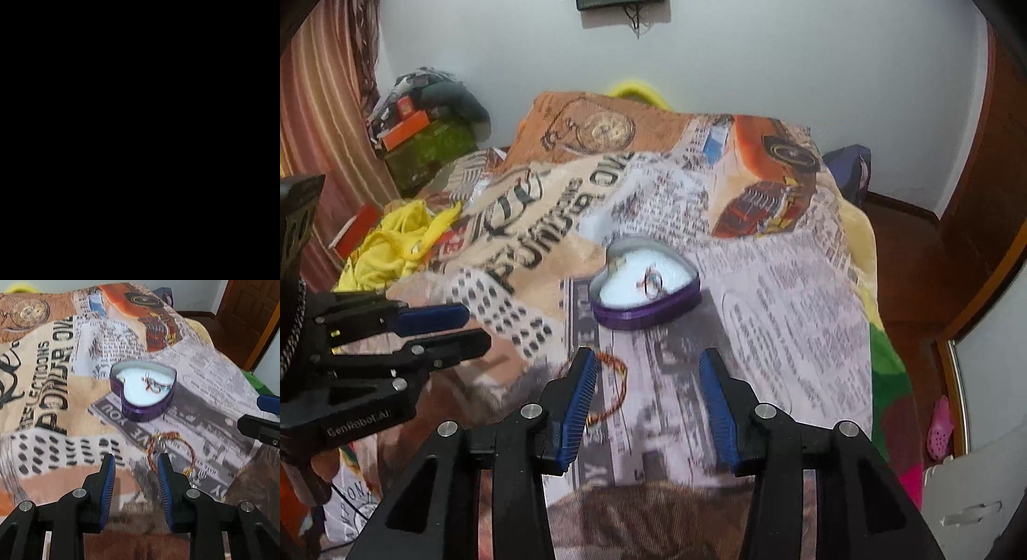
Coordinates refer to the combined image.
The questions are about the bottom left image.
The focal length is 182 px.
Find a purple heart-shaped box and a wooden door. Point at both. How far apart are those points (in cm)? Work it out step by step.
Purple heart-shaped box: pixel (145, 412), depth ≈ 22.9 cm
Wooden door: pixel (263, 283), depth ≈ 108.2 cm
Offset in the image plane ≈ 176.1 cm
Depth offset = 108.2 − 22.9 = 85.3 cm
Distance = √(offset in the image plane² + depth offset²) = √(176.1² + 85.3²) = 195.7 cm
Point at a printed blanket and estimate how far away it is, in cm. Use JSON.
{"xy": [33, 388], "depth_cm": 23.7}
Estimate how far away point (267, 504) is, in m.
0.162
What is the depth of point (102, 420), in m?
0.233
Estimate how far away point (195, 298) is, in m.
1.629
